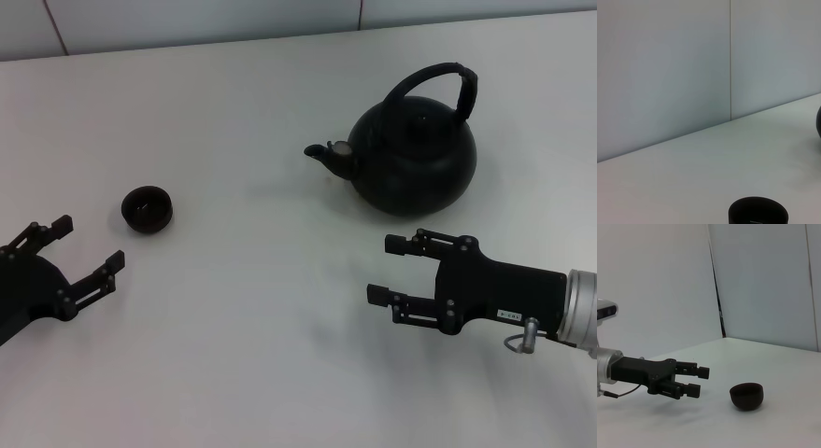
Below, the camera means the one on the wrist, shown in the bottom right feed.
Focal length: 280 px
**Question:** How far does the camera sit from the teacup located at (746, 396) (cm)? Reply in plain English.
**Answer:** Somewhere near 41.4 cm.

**Question:** What's the depth of the point at (706, 410) in this frame (cm)? Reply in plain English.
**Answer:** 45.2 cm, roughly.

**Question:** Say how far the point at (706, 410) is from the point at (666, 378). Give it in cm. Reply in plain English.
**Answer:** approx 8.3 cm

**Question:** depth of the point at (690, 435)
Give it in cm. Reply in plain English.
**Answer:** That's 38.6 cm.

**Question:** Need the closer of the point at (658, 240) and the point at (666, 378) to the camera. Reply in plain English.
**Answer:** The point at (666, 378) is closest.

